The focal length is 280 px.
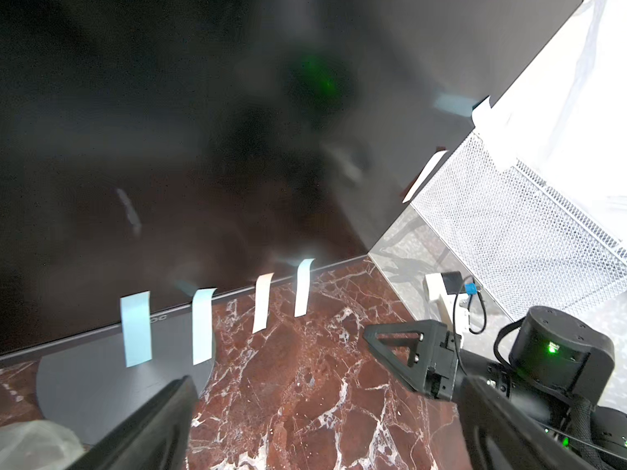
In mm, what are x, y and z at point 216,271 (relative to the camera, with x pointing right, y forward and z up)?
(-90, 263, -32)

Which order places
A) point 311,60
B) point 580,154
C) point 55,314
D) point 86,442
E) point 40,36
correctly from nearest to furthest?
1. point 40,36
2. point 311,60
3. point 55,314
4. point 86,442
5. point 580,154

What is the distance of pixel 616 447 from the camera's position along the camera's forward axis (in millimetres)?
228

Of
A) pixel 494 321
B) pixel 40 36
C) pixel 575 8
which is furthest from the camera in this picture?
pixel 494 321

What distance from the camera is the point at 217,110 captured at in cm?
14.6

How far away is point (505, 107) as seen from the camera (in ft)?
1.779

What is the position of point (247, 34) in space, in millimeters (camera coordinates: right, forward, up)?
(-29, 126, 84)

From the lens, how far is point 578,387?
244 mm

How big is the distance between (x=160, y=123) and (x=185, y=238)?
0.297 ft

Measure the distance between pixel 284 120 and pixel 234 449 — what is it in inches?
15.71

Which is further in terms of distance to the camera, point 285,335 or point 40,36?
point 285,335

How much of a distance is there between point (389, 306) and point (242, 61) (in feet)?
2.065

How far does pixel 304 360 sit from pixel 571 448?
1.171ft

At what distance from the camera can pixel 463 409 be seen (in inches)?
3.59

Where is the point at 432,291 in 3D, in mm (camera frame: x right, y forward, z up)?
(154, 349, -68)

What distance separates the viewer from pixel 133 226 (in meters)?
0.176

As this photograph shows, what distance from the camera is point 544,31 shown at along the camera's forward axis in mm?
239

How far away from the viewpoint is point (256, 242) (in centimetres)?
26.1

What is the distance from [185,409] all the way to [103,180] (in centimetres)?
11.5

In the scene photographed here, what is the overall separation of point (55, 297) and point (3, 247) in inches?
2.17

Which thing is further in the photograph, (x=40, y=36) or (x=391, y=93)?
(x=391, y=93)

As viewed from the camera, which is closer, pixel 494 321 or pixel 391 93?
pixel 391 93

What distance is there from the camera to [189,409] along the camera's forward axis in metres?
0.095
